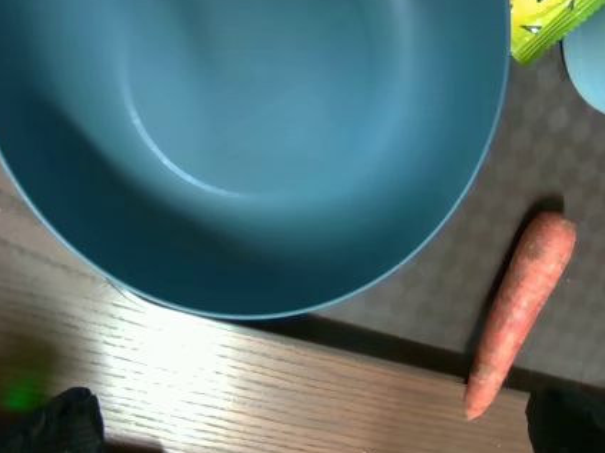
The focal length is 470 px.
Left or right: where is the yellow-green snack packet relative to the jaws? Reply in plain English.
In this image, the yellow-green snack packet sits on the gripper's right.
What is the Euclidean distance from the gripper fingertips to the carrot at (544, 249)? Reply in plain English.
The distance separating the carrot from the fingertips is 21.4 centimetres.
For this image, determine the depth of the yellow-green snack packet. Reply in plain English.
The yellow-green snack packet is at a depth of 20.3 centimetres.
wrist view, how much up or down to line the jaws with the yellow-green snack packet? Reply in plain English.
Measured in the wrist cam image, the yellow-green snack packet's vertical distance from the end effector's aim line is 7.6 centimetres up.
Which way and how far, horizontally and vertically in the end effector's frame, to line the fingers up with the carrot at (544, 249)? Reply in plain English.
To center the carrot at (544, 249) on the tool axis, the gripper moves 13.1 centimetres right and 4.3 centimetres down.
